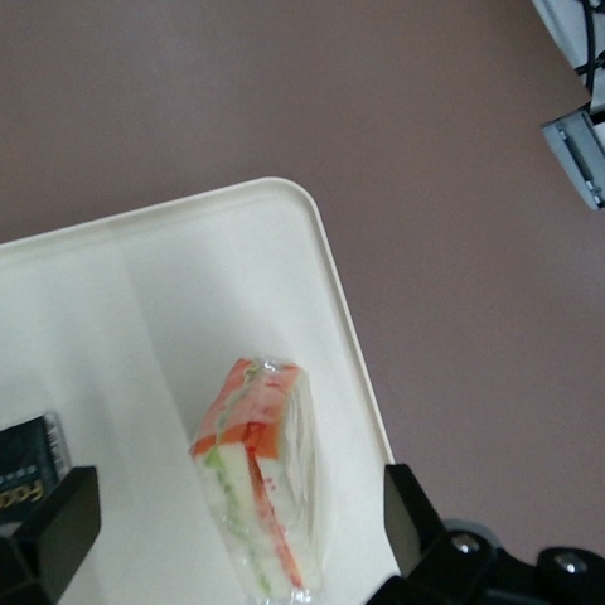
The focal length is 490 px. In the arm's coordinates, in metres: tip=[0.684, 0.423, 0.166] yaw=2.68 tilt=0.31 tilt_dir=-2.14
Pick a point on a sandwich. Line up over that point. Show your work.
Sandwich: pixel (261, 469)
Spot straight below the gripper: (251, 447)
Gap right in the image ≈ 0.004 m
Gap up in the image ≈ -0.010 m
Image right, in the arm's axes = (cos(yaw), sin(yaw)) = (cos(2.68), sin(2.68)) = (-0.895, 0.445)
Image up, in the arm's axes = (-sin(yaw), cos(yaw)) = (-0.445, -0.895)
Move = gap right × image right + gap up × image up = 0.004 × (-0.895, 0.445) + (-0.010) × (-0.445, -0.895) = (0.001, 0.011) m
Target = tip + move = (0.684, 0.423) + (0.001, 0.011) = (0.685, 0.434) m
Distance to move = √(0.001² + 0.011²) = 0.011 m
Already lined up (within 0.02 m)? 0.011 < 0.02, so yes
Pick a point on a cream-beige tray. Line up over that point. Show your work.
Cream-beige tray: pixel (95, 315)
Spot straight below the gripper: (251, 447)
Gap right in the image ≈ -0.110 m
Gap up in the image ≈ 0.078 m
Image right, in the arm's axes = (cos(yaw), sin(yaw)) = (cos(2.68), sin(2.68)) = (-0.895, 0.445)
Image up, in the arm's axes = (-sin(yaw), cos(yaw)) = (-0.445, -0.895)
Move = gap right × image right + gap up × image up = -0.110 × (-0.895, 0.445) + 0.078 × (-0.445, -0.895) = (0.064, -0.119) m
Target = tip + move = (0.684, 0.423) + (0.064, -0.119) = (0.748, 0.304) m
Distance to move = √(0.064² + (-0.119)²) = 0.135 m
Already lined up (within 0.02 m)? 0.135 ≥ 0.02, so no
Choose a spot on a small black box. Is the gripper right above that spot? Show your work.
Small black box: pixel (13, 469)
Spot straight below the gripper: (251, 447)
Gap right in the image ≈ -0.145 m
Gap up in the image ≈ -0.020 m
Image right, in the arm's axes = (cos(yaw), sin(yaw)) = (cos(2.68), sin(2.68)) = (-0.895, 0.445)
Image up, in the arm's axes = (-sin(yaw), cos(yaw)) = (-0.445, -0.895)
Move = gap right × image right + gap up × image up = -0.145 × (-0.895, 0.445) + (-0.020) × (-0.445, -0.895) = (0.139, -0.047) m
Target = tip + move = (0.684, 0.423) + (0.139, -0.047) = (0.823, 0.376) m
Distance to move = √(0.139² + (-0.047)²) = 0.147 m
Lined up (within 0.02 m)? 0.147 ≥ 0.02, so no
